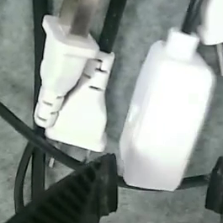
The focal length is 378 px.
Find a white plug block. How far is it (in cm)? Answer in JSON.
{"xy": [166, 110], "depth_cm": 13.0}
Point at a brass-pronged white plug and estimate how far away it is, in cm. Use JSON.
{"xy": [71, 77], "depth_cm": 13.2}
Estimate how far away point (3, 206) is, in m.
0.171
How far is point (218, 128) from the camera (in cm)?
16.5
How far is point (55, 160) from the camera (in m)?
0.161
